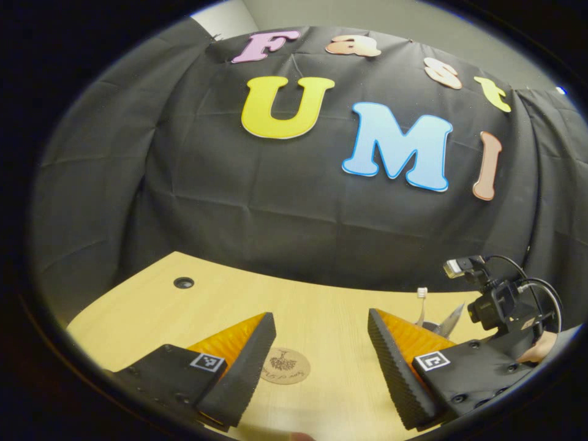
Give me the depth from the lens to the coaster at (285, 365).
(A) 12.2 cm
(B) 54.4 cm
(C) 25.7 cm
C
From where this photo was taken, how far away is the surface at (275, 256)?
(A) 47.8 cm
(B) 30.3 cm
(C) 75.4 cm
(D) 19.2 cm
C
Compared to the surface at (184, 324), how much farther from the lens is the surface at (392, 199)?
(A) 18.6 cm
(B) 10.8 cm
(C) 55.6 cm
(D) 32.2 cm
D
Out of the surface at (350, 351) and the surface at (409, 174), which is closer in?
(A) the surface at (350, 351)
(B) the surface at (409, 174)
A
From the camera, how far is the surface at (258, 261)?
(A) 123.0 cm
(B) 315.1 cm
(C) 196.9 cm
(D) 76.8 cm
D
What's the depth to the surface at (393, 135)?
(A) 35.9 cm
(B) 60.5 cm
B
